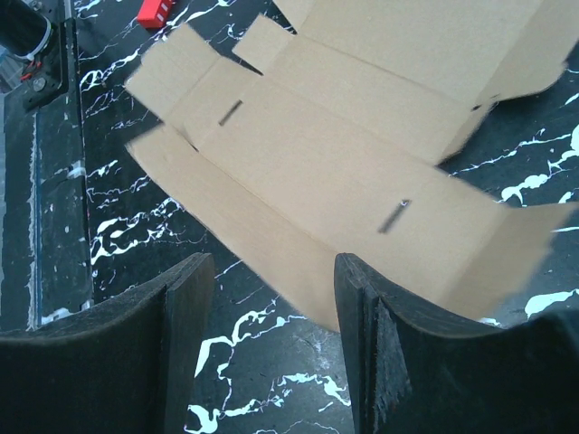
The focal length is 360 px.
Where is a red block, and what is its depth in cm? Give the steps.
Position in the image: (151, 22)
Edges: (137, 14), (167, 14)
Size in pixels = 167 − 137 = 30 px
Real size ≈ 3.4 cm
Depth = focal length × real size ÷ size in pixels = 360 × 3.4 ÷ 30 = 40.8 cm
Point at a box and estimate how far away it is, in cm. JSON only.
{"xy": [304, 160], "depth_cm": 28.8}
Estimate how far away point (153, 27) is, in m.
0.404
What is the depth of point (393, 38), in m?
0.288
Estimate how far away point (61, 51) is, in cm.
45.8
